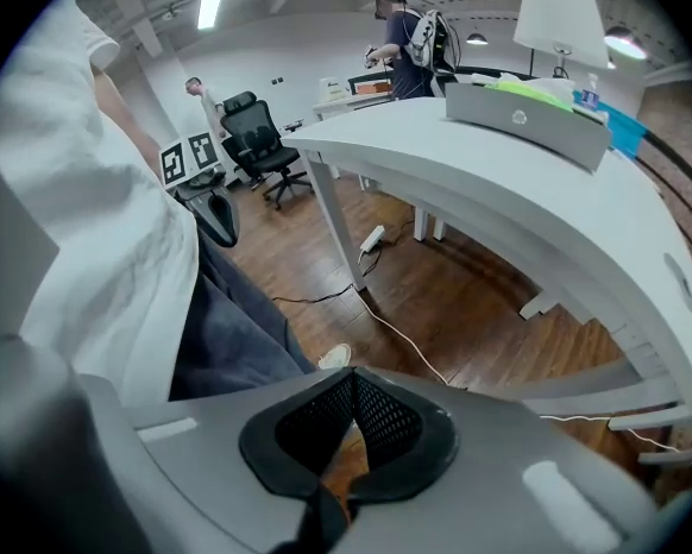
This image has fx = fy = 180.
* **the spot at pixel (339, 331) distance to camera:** 0.886 m.
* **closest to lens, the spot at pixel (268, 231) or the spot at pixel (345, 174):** The spot at pixel (268, 231).
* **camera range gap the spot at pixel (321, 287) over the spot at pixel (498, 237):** 0.917 m.
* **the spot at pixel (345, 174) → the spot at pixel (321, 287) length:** 1.474 m.
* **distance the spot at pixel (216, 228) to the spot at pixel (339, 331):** 0.748 m.
